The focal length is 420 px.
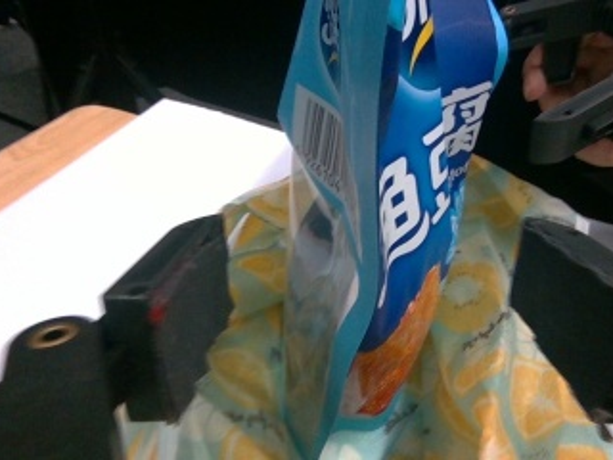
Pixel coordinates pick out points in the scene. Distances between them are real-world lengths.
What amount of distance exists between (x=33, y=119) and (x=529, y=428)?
1.789 meters

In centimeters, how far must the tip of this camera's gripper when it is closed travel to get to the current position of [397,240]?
2.6

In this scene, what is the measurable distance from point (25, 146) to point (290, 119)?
0.378m

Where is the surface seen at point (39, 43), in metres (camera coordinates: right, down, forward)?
(-0.751, -0.527, 1.216)

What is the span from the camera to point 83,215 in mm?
320

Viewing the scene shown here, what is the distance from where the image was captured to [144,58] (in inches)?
56.11

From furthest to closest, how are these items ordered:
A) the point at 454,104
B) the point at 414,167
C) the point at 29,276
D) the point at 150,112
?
the point at 150,112 → the point at 29,276 → the point at 454,104 → the point at 414,167

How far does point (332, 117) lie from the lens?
0.116 meters

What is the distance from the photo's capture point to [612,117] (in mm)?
159

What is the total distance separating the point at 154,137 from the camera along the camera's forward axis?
1.310ft

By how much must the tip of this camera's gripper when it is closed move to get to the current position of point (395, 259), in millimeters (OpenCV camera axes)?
(12, 2, 23)

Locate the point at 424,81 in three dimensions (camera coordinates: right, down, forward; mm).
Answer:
(36, -46, 125)

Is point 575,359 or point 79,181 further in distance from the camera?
point 79,181

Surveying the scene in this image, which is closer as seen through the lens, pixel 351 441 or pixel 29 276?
pixel 351 441

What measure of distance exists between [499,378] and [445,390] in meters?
0.035

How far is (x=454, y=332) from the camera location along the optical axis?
0.213 meters

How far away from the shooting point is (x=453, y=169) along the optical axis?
195 mm

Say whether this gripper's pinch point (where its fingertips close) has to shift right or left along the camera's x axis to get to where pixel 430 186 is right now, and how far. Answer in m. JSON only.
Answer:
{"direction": "right", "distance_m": 0.026}

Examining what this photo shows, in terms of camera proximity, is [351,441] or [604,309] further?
[351,441]

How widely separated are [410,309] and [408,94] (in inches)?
2.96

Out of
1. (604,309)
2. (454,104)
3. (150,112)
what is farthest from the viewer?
(150,112)

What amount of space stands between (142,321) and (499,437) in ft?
0.470

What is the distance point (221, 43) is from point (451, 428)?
4.603ft

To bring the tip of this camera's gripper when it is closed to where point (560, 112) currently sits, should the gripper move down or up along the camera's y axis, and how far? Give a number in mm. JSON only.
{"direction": "up", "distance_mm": 54}

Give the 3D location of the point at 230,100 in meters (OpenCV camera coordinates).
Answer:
(-0.262, -0.454, 1.478)

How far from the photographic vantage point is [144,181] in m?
0.353

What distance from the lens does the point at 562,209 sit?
24.2cm
